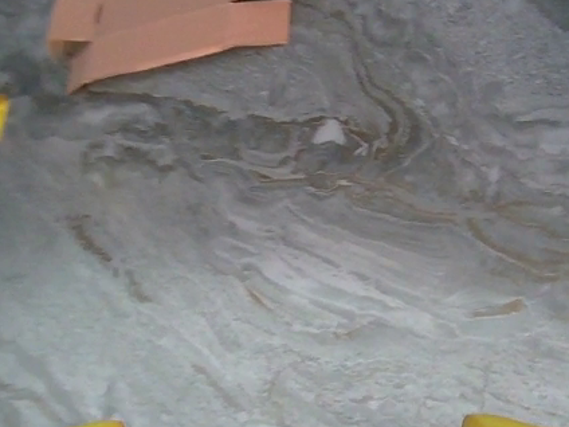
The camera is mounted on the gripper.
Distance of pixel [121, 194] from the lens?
Estimated at 0.40 m.
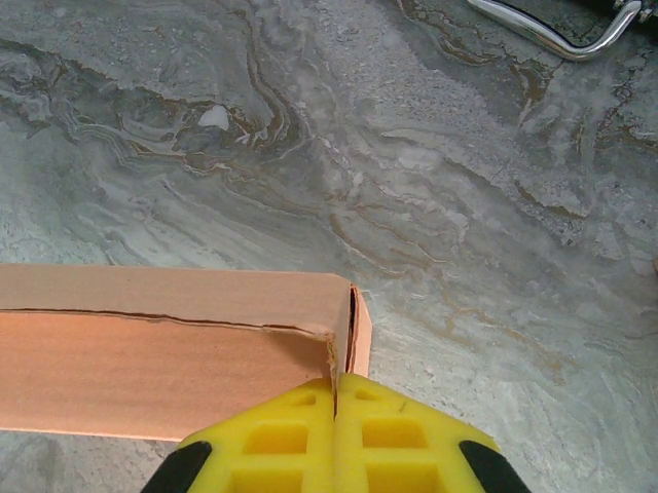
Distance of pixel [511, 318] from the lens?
Estimated at 0.20 m.
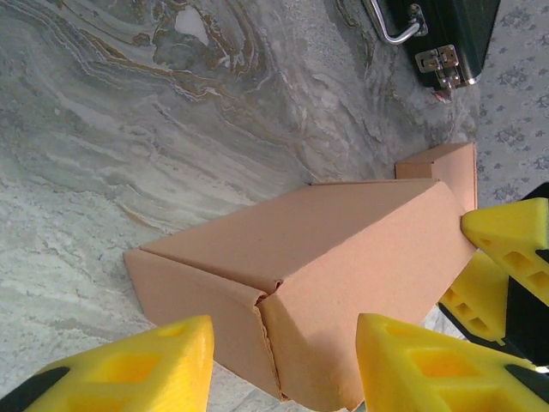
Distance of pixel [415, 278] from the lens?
Estimated at 0.15 m.
